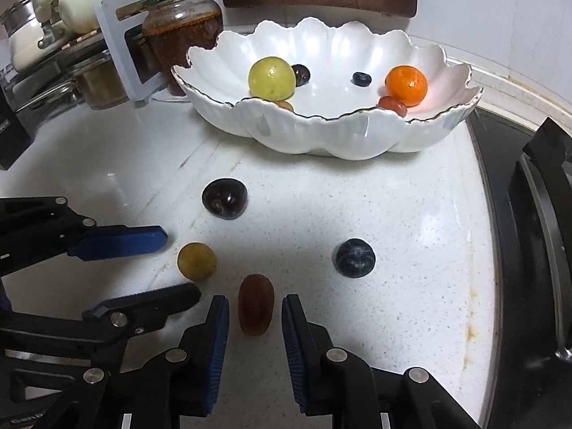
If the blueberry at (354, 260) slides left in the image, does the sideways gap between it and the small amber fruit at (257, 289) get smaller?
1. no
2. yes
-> 2.
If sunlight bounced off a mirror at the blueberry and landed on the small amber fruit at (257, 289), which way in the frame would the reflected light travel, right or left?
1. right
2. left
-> 2.
